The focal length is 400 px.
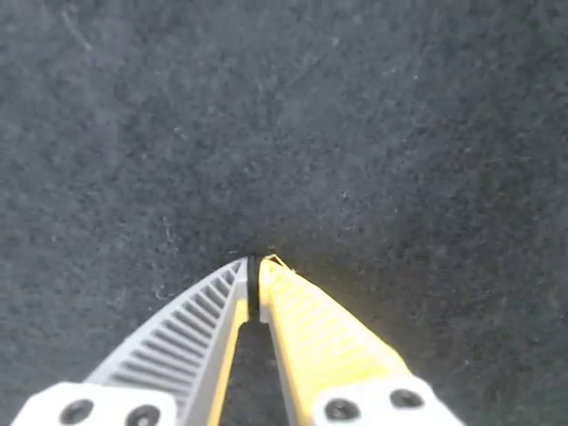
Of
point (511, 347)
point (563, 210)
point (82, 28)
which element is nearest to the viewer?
point (82, 28)

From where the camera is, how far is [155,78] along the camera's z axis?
0.296 feet

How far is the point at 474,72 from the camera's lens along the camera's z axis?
0.09 meters

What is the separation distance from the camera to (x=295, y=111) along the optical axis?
94 mm

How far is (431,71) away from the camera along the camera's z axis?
91mm

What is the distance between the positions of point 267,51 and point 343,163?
3.2 cm

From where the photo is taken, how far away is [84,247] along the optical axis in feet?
0.36

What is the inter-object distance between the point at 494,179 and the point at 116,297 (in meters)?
0.11

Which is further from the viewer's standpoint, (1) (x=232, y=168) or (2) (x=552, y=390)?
(2) (x=552, y=390)

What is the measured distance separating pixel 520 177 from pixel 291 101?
61 millimetres

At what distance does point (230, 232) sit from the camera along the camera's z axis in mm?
108

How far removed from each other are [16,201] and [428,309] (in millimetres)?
117

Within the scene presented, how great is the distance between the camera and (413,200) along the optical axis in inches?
4.13

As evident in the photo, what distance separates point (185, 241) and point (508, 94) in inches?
3.42

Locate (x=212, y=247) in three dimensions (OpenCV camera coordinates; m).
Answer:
(-0.017, 0.011, 0.110)

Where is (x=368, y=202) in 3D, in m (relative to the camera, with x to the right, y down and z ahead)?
(0.024, -0.001, 0.105)

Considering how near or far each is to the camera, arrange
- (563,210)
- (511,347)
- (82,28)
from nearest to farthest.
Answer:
(82,28) < (563,210) < (511,347)

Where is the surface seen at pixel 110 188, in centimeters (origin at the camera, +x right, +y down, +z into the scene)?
(-4.1, -0.5, 10.2)

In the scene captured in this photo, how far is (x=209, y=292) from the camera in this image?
0.10m

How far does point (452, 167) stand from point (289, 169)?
40 millimetres

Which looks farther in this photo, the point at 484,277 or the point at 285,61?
the point at 484,277

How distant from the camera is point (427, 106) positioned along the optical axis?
0.09m
